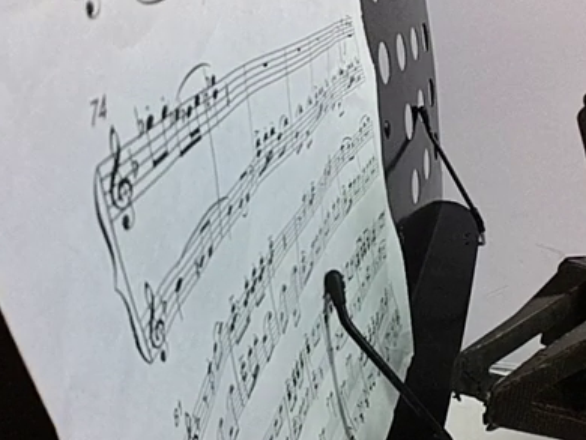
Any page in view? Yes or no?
yes
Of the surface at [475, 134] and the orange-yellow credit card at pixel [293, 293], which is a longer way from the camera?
not in view
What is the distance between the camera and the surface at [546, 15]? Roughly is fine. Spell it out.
fifty-nine centimetres
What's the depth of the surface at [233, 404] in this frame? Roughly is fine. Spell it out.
ten centimetres
